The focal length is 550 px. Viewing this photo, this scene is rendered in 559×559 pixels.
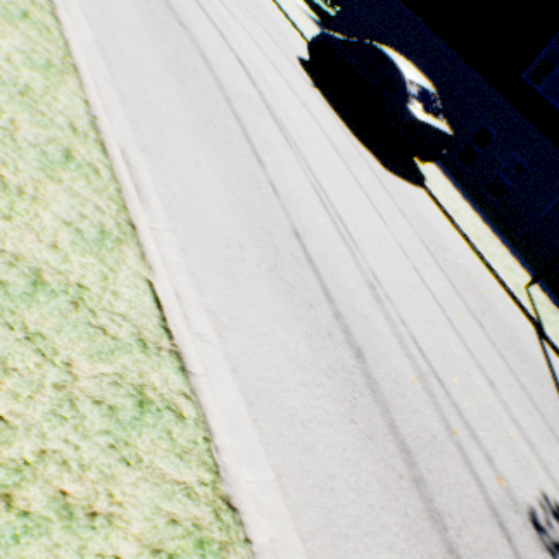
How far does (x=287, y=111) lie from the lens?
1132 centimetres

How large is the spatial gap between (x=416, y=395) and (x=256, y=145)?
15.4 feet

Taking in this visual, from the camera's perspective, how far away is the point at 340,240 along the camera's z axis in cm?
795

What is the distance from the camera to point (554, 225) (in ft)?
65.2

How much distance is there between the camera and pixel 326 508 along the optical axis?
3.79 metres

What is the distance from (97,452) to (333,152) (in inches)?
358

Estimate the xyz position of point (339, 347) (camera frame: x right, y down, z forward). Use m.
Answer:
(0.63, 0.73, 5.66)

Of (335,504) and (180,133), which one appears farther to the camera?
(180,133)

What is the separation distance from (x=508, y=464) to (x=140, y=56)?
737 centimetres

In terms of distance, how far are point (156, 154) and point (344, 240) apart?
9.30 feet

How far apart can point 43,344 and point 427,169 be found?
44.9ft

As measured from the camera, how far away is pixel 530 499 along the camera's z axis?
5.58 m

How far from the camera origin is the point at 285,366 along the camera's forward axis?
4858 mm

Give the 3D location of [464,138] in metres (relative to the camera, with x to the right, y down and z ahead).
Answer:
(6.97, -5.03, 21.33)

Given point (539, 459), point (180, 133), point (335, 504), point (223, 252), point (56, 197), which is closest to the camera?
point (335, 504)

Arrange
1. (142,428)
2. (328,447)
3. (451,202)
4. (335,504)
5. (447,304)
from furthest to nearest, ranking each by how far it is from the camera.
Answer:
(451,202)
(447,304)
(328,447)
(335,504)
(142,428)

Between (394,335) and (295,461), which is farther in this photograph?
(394,335)

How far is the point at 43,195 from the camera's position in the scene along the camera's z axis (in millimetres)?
4551

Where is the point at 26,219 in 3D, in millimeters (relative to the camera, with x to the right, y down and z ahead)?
(-1780, -377, 4209)

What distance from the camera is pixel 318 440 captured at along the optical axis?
4323 millimetres

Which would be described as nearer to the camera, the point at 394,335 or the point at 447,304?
the point at 394,335

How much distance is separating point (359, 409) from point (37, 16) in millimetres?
5771

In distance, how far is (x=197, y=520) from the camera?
300 cm
